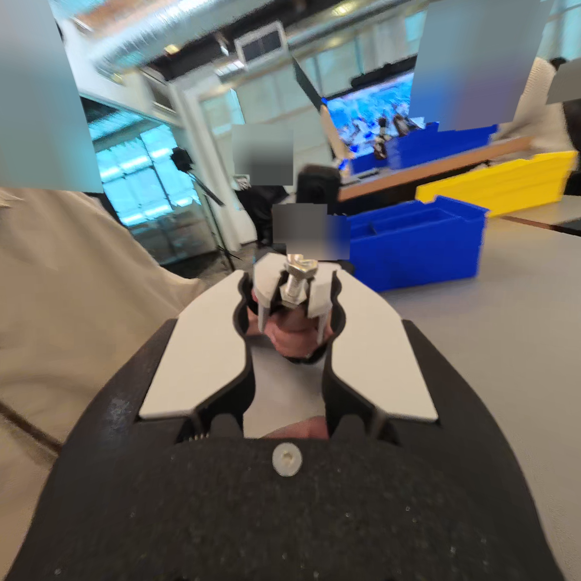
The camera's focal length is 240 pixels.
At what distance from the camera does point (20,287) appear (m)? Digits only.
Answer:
0.245
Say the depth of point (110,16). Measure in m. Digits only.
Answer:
2.750
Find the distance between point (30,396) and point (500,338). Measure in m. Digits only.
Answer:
0.471
